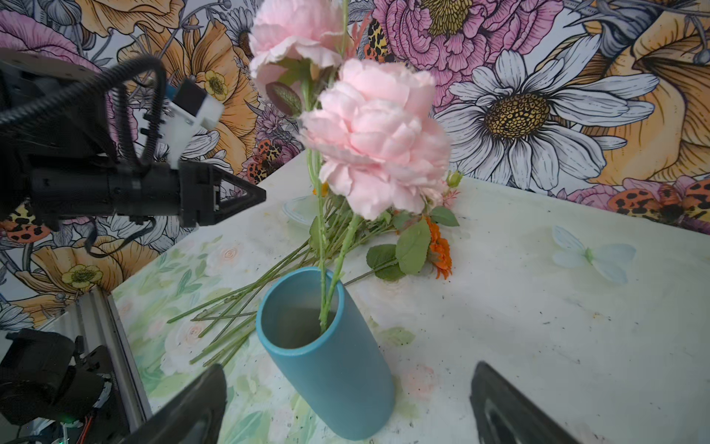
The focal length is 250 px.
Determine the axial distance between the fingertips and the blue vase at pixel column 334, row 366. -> ~0.059 m.
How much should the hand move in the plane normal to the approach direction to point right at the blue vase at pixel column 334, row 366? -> Left by 0.008 m / down by 0.072 m.
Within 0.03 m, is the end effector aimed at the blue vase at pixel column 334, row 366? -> No.
